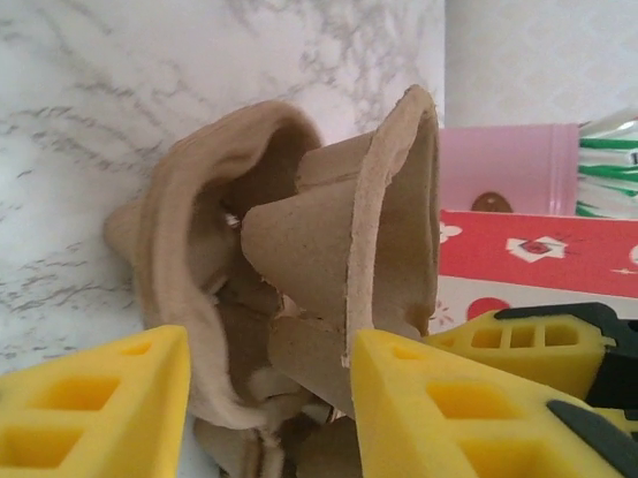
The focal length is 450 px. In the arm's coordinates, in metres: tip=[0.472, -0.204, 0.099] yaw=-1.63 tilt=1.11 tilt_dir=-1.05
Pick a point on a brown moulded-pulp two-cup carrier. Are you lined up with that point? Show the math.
Brown moulded-pulp two-cup carrier: pixel (271, 241)
Where the gripper would land if it went straight down: (33, 302)
Offset right in the image ≈ 0.034 m
Offset up in the image ≈ 0.021 m
Image right, in the arm's axes = (cos(yaw), sin(yaw)) = (cos(-1.63), sin(-1.63)) = (-0.059, -0.998)
Image up, in the arm's axes = (-sin(yaw), cos(yaw)) = (0.998, -0.059)
Move = offset right × image right + offset up × image up = 0.034 × (-0.059, -0.998) + 0.021 × (0.998, -0.059) = (0.019, -0.035) m
New position = tip + move = (0.472, -0.204) + (0.019, -0.035) = (0.491, -0.239) m
Distance to move = √(0.019² + (-0.035)²) = 0.040 m
Lined up (within 0.02 m)? 0.040 ≥ 0.02, so no
